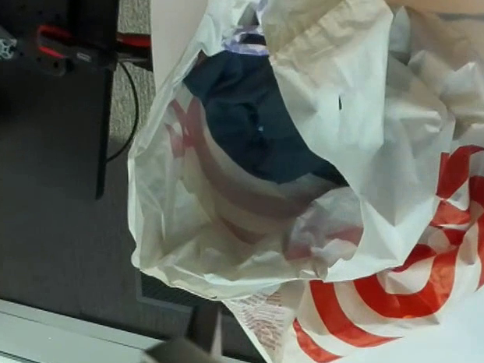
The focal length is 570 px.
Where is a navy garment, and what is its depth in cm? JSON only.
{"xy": [231, 84], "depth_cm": 49.7}
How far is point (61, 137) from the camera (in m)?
0.683
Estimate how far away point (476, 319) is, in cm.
53.7
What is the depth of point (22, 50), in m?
0.650
